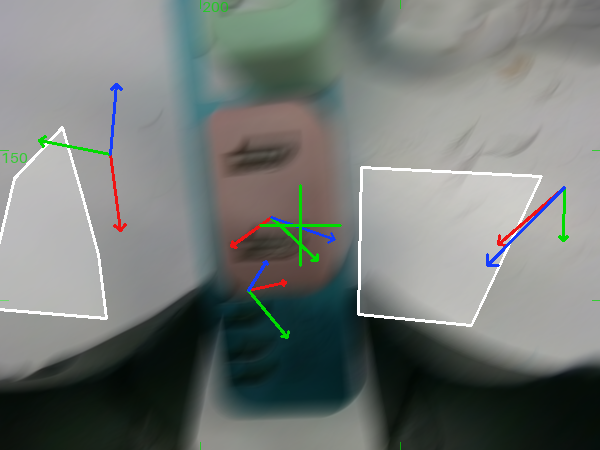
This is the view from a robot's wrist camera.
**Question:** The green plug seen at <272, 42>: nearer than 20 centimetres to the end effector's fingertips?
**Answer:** yes

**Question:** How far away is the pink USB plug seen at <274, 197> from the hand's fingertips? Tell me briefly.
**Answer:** That's about 7 centimetres.

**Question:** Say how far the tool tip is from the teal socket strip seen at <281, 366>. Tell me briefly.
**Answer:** Distance is 3 centimetres.

